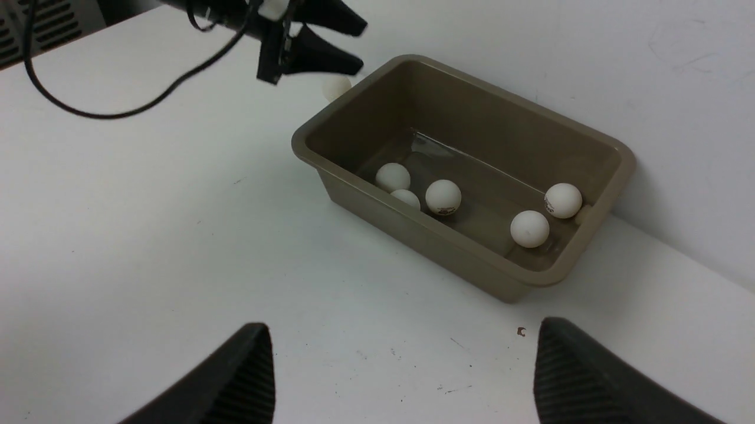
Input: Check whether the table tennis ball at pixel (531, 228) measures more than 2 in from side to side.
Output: no
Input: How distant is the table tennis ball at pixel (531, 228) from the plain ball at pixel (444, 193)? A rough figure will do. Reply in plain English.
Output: That's roughly 4 in.
